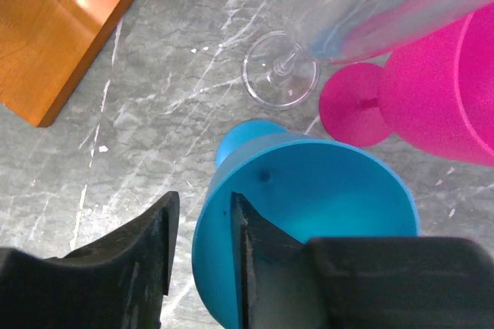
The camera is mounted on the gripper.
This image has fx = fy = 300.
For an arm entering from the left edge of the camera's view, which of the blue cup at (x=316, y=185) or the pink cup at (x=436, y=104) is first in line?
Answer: The blue cup.
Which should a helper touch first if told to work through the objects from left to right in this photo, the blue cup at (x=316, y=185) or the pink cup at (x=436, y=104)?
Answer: The blue cup.
